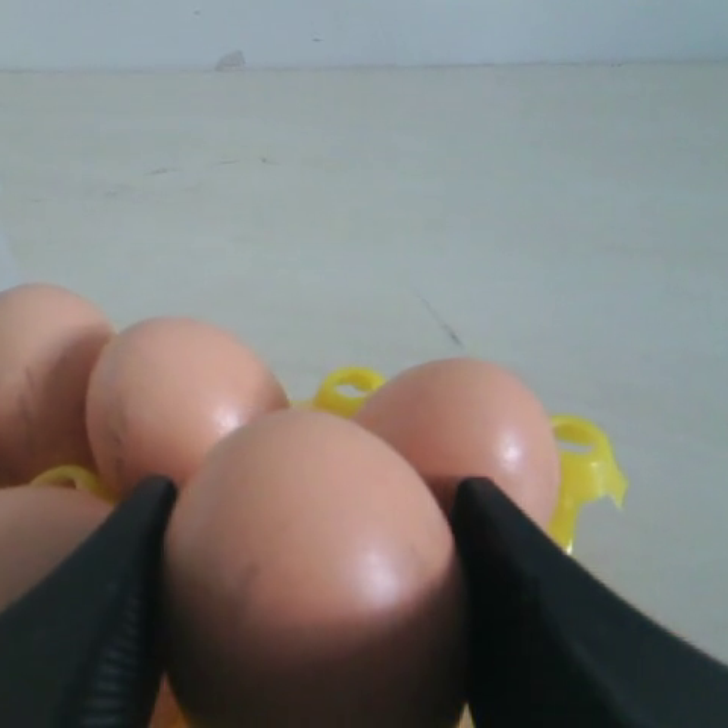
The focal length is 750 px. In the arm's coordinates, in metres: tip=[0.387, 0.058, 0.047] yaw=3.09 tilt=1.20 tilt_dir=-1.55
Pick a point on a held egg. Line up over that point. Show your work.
Held egg: pixel (310, 608)
Spot straight below the gripper: (318, 529)
Error right in the image ≈ 0.003 m
Error up in the image ≈ -0.026 m
Image right, in the arm's axes = (cos(yaw), sin(yaw)) = (cos(3.09), sin(3.09)) = (-0.999, 0.052)
Image up, in the arm's axes = (-sin(yaw), cos(yaw)) = (-0.052, -0.999)
Move = error right * image right + error up * image up = 0.003 * (-0.999, 0.052) + (-0.026) * (-0.052, -0.999) = (-0.002, 0.026) m
Goal = tip + move = (0.387, 0.058) + (-0.002, 0.026) = (0.385, 0.084) m
Length of the move = sqrt((-0.002)^2 + 0.026^2) = 0.026 m
Already lined up (within 0.02 m)? 0.026 >= 0.02, so no
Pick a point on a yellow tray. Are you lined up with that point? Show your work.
Yellow tray: pixel (584, 461)
Spot straight below the gripper: (318, 529)
Error right in the image ≈ 0.051 m
Error up in the image ≈ 0.027 m
Image right, in the arm's axes = (cos(yaw), sin(yaw)) = (cos(3.09), sin(3.09)) = (-0.999, 0.052)
Image up, in the arm's axes = (-sin(yaw), cos(yaw)) = (-0.052, -0.999)
Move = error right * image right + error up * image up = 0.051 * (-0.999, 0.052) + 0.027 * (-0.052, -0.999) = (-0.052, -0.024) m
Goal = tip + move = (0.387, 0.058) + (-0.052, -0.024) = (0.335, 0.034) m
Length of the move = sqrt((-0.052)^2 + (-0.024)^2) = 0.057 m
Lined up (within 0.02 m)? 0.057 >= 0.02, so no
